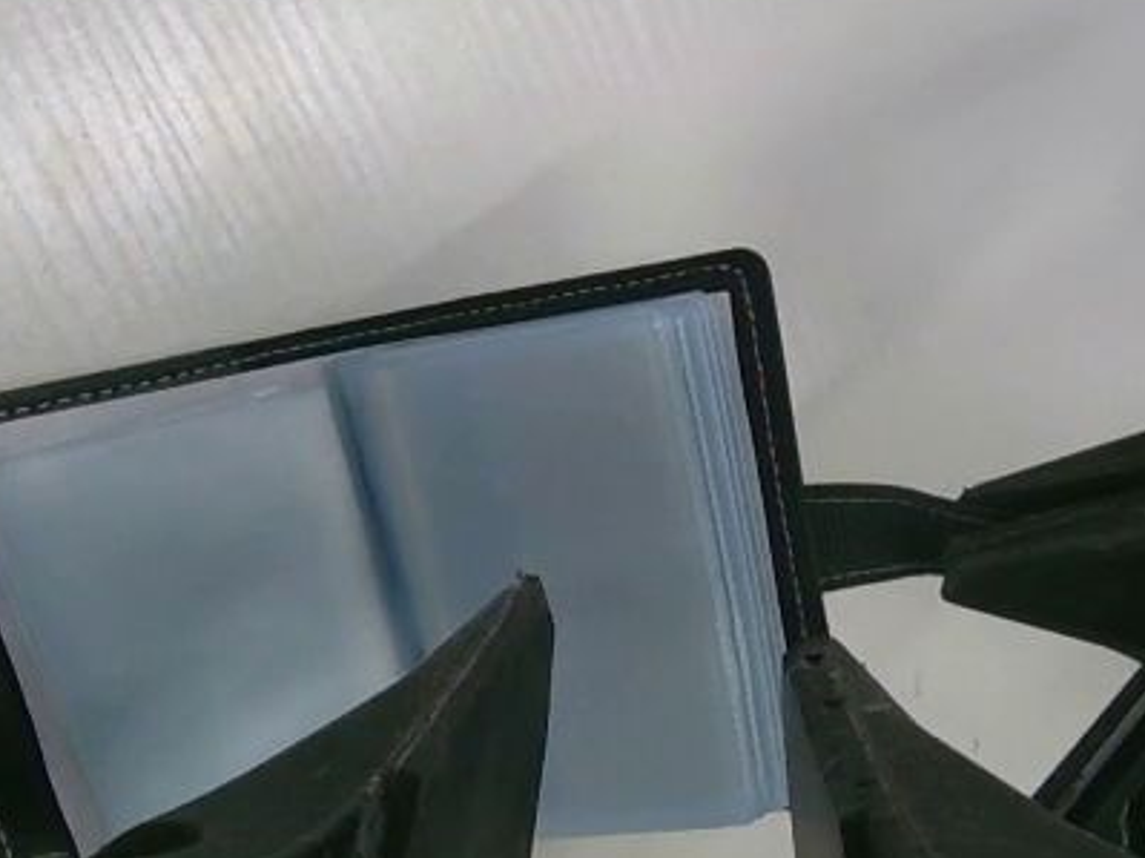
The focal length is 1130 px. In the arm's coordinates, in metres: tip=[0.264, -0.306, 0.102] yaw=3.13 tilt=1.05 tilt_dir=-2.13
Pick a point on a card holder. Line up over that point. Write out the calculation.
Card holder: pixel (156, 566)
Going straight down, the gripper lands at: (417, 615)
Error right in the image ≈ -0.043 m
Error up in the image ≈ 0.012 m
Image right, in the arm's axes = (cos(yaw), sin(yaw)) = (cos(3.13), sin(3.13)) = (-1.000, 0.012)
Image up, in the arm's axes = (-sin(yaw), cos(yaw)) = (-0.012, -1.000)
Move = error right · image right + error up · image up = -0.043 · (-1.000, 0.012) + 0.012 · (-0.012, -1.000) = (0.043, -0.013) m
Target = tip + move = (0.264, -0.306) + (0.043, -0.013) = (0.307, -0.319) m
Distance to move = √(0.043² + (-0.013)²) = 0.045 m
Lined up before the move (within 0.02 m)? 0.045 ≥ 0.02, so no
